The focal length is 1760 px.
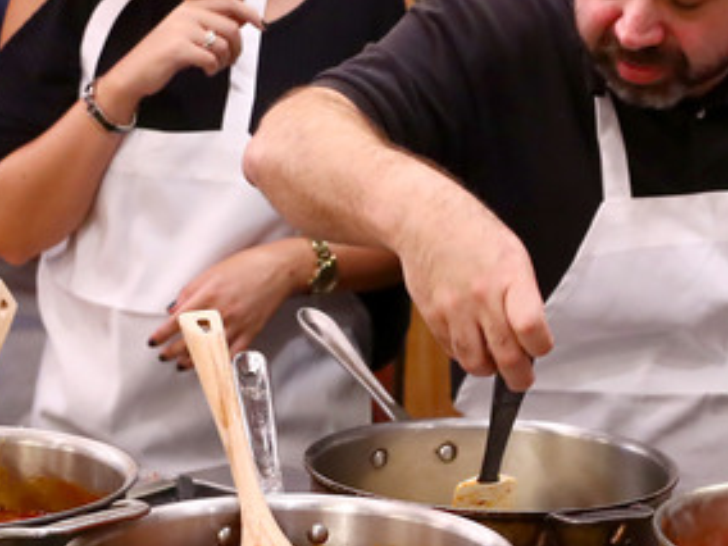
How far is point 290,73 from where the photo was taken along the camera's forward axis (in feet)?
8.39

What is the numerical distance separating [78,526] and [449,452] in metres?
0.48

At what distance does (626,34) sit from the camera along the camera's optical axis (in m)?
1.94

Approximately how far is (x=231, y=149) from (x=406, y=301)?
407 mm

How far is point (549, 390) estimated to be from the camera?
7.20ft

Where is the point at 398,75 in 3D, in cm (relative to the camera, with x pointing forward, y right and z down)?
(213, 4, -24)

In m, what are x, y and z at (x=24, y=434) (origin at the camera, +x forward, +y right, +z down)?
(1.81, -0.33, 0.16)

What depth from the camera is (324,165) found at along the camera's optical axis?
1939 mm

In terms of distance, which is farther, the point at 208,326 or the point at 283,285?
the point at 283,285

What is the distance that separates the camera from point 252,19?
2436mm

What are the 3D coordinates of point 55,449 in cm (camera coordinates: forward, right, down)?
(179, -30, 17)

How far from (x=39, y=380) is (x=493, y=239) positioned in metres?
1.31

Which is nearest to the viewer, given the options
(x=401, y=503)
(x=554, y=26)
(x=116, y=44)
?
(x=401, y=503)

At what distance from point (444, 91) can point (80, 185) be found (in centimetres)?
66

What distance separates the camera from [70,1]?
8.67 ft

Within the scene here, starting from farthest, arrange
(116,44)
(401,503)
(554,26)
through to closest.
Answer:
(116,44), (554,26), (401,503)

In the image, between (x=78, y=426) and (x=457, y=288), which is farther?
(x=78, y=426)

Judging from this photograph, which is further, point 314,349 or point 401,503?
point 314,349

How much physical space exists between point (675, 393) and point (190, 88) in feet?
2.84

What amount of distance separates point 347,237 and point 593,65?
1.25 feet

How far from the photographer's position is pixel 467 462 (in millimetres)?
1826

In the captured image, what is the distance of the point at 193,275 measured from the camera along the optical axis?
8.47ft

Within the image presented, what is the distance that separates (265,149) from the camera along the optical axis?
6.69 ft
